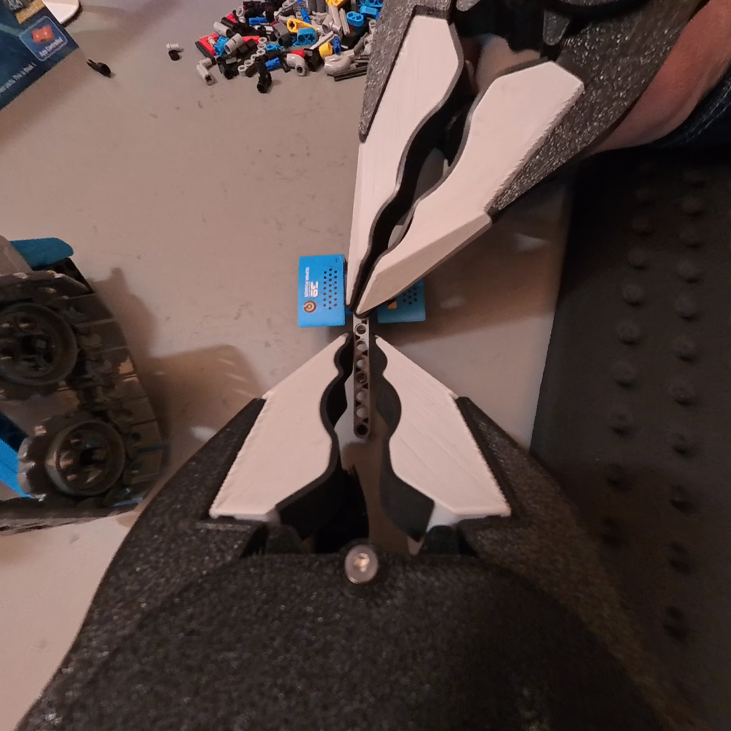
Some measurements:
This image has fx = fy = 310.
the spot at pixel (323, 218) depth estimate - 20 centimetres.
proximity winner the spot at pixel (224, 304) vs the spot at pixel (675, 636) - The spot at pixel (675, 636).
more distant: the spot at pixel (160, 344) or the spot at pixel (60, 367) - The spot at pixel (160, 344).
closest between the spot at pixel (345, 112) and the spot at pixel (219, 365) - The spot at pixel (219, 365).
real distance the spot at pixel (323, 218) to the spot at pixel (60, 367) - 16 centimetres.
